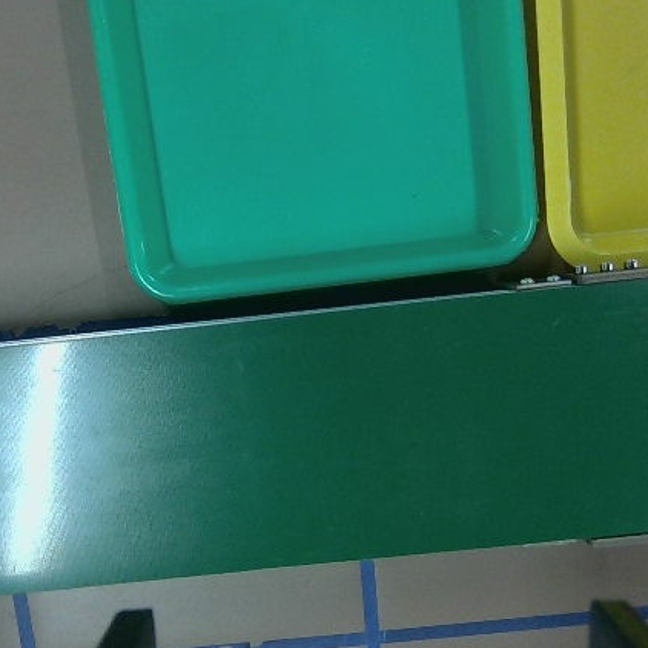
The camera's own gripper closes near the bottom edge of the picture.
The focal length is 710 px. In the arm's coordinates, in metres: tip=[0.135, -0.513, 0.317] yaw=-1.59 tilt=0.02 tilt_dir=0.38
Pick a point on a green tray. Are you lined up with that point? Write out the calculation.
Green tray: pixel (323, 140)
Where the gripper would land: (339, 422)
Offset right in the picture ≈ -0.005 m
Offset up in the picture ≈ 0.171 m
Picture right, in the arm's axes = (cos(yaw), sin(yaw)) = (cos(-1.59), sin(-1.59)) = (-0.019, -1.000)
Picture up, in the arm's axes = (-sin(yaw), cos(yaw)) = (1.000, -0.019)
Move = offset right × picture right + offset up × picture up = -0.005 × (-0.019, -1.000) + 0.171 × (1.000, -0.019) = (0.171, 0.002) m
Goal = tip + move = (0.135, -0.513) + (0.171, 0.002) = (0.306, -0.511) m
Distance to move = √(0.171² + 0.002²) = 0.171 m
Lined up (within 0.02 m)? 0.171 ≥ 0.02, so no
